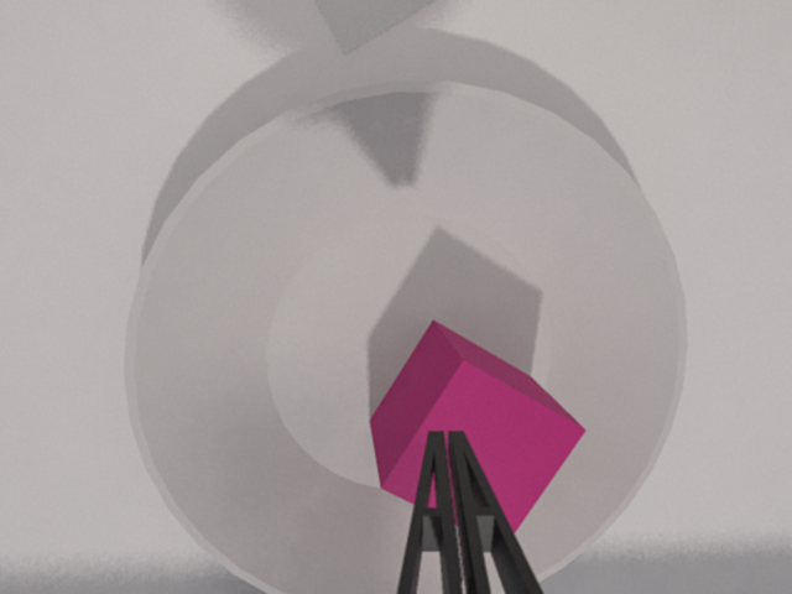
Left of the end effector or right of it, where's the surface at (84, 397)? left
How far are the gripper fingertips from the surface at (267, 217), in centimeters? 9
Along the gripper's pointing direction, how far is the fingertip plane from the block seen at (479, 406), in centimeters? 3
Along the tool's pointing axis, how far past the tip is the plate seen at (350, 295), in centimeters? 8
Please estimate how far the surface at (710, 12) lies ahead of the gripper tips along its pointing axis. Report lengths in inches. 4
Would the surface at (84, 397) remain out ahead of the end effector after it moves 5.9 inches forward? No
